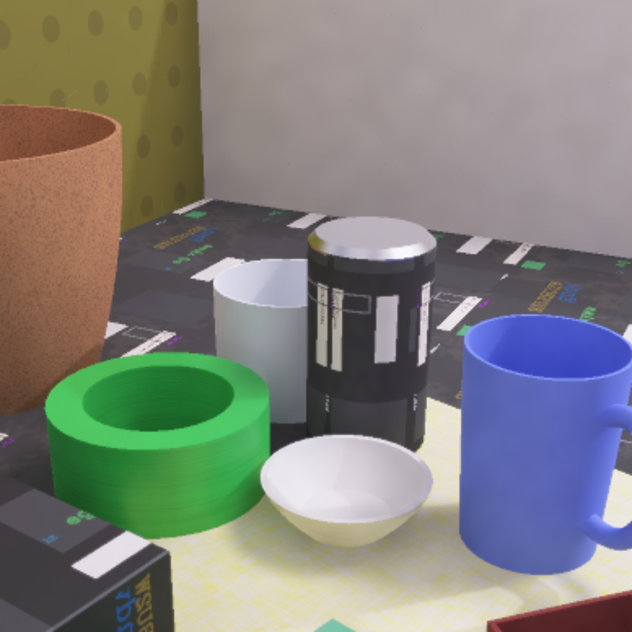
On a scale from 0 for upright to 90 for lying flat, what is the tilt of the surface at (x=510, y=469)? 3°
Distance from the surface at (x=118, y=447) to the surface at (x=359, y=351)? 13.0 cm
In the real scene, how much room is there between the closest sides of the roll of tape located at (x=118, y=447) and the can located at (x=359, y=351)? 2.7 cm
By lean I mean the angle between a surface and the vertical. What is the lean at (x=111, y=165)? 2°
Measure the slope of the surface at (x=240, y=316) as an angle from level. 90°
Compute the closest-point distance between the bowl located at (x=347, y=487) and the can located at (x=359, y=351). 0.8 cm
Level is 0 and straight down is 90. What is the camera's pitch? 21°
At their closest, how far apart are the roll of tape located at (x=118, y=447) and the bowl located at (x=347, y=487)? 0.5 cm
